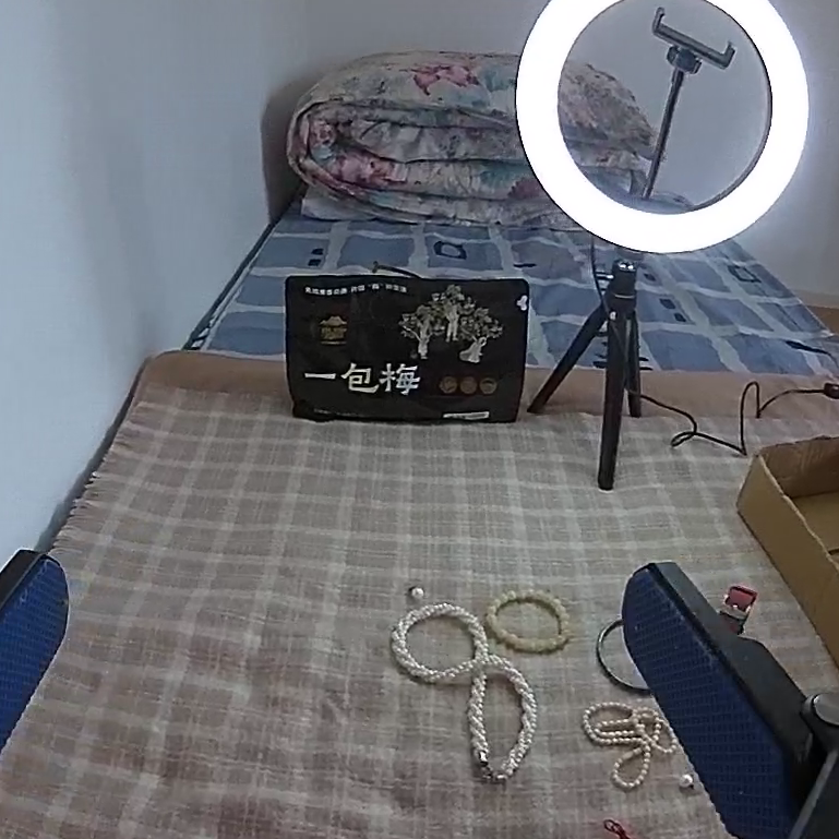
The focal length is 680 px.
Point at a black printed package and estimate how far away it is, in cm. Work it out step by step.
Position in the image: (375, 344)
Edges: (285, 345), (524, 351)
Size in pixels = √((524 − 285)² + (351 − 345)²) = 239 px
True size ≈ 24.7 cm
Depth = focal length × true size ÷ size in pixels = 680 × 24.7 ÷ 239 = 70.3 cm
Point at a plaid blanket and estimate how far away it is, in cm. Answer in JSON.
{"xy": [224, 771], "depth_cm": 36.6}
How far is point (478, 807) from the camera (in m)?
0.349
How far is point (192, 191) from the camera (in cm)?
90.8
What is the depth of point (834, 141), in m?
1.500
